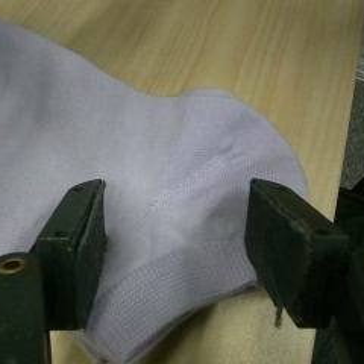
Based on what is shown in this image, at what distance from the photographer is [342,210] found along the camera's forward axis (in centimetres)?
32.9

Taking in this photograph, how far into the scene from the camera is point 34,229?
87 millimetres

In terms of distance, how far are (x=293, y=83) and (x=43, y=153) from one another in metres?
0.116

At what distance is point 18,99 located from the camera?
0.102 m

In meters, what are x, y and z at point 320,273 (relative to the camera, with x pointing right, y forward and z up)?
(0.028, 0.070, -0.019)

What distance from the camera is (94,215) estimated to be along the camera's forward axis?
3.11 inches

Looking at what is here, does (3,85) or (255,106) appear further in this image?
(255,106)

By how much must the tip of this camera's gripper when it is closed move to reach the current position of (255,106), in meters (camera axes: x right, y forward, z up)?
(0.033, 0.033, 0.040)

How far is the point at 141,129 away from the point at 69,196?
0.113ft

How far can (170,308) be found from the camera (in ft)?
0.268

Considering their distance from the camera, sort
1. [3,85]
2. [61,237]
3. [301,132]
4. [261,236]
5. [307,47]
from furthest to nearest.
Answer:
1. [307,47]
2. [301,132]
3. [3,85]
4. [261,236]
5. [61,237]

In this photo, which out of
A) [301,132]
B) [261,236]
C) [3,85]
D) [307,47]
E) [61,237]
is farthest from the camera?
[307,47]

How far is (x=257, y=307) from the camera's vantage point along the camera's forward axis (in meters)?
0.112

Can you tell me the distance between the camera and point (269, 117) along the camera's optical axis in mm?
146

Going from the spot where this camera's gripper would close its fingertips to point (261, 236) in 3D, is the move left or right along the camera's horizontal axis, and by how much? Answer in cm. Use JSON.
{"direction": "right", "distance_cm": 2.1}

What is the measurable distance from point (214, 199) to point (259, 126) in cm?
3.2

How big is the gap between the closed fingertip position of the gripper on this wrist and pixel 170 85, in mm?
57

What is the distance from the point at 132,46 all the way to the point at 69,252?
0.114 metres

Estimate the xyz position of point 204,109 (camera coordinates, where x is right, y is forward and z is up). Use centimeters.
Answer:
(0.7, 10.8, 2.3)

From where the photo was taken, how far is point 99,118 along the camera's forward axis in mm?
106

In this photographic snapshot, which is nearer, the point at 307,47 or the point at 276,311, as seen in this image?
the point at 276,311

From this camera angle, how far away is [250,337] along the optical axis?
4.24 inches

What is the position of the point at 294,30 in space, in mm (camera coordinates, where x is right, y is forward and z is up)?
(57, 171, 76)

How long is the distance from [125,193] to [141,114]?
0.105 feet

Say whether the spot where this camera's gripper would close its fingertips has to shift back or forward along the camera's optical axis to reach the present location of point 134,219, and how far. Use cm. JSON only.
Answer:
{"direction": "back", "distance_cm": 2.0}

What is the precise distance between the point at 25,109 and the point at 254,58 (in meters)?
0.108

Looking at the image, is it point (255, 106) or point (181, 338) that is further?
point (255, 106)
